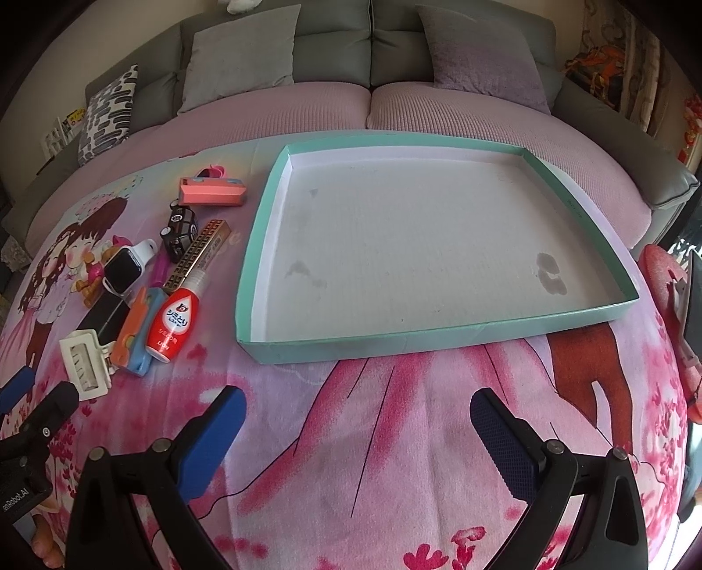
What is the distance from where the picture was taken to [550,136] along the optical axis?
1.272ft

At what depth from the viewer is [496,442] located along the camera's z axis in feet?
0.27

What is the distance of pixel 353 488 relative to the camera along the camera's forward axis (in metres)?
0.12

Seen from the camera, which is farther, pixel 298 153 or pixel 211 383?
pixel 298 153

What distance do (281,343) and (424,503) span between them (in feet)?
0.36

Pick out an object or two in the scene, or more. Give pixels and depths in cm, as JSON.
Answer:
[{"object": "teal tray", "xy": [439, 338], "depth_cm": 13.4}]

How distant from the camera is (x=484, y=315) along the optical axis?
16.2 centimetres

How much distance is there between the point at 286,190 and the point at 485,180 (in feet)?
0.69

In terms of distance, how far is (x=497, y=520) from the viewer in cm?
9.6

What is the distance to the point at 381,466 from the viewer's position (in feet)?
0.40

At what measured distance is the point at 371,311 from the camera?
16.9 centimetres

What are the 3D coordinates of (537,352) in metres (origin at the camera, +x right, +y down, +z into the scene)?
(0.119, 0.028, 0.147)

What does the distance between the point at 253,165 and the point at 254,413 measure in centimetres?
28.6

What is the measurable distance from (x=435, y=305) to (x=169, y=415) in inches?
7.38

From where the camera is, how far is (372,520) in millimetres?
105

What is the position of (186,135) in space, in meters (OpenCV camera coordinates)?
(-0.377, -0.388, 0.419)
